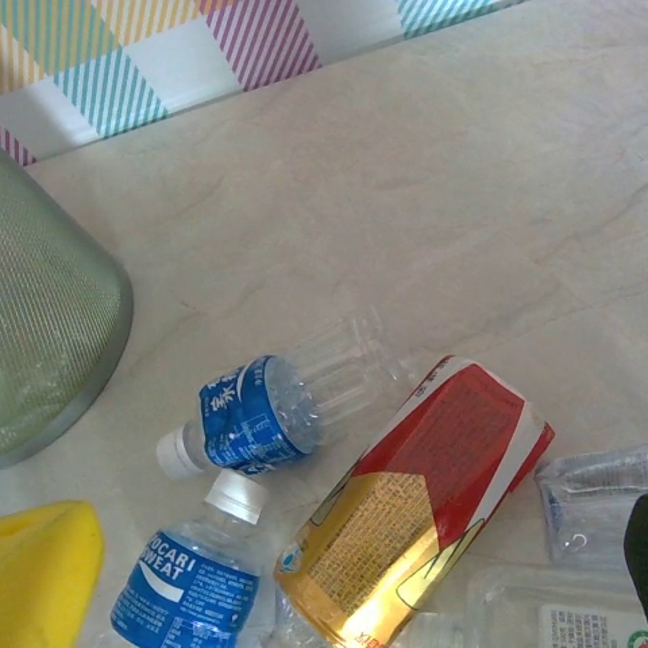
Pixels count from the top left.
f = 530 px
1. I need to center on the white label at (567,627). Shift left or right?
right
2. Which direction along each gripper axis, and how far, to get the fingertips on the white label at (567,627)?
right by 8.1 cm, down by 12.4 cm, forward by 6.5 cm
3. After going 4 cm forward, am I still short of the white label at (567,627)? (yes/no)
yes
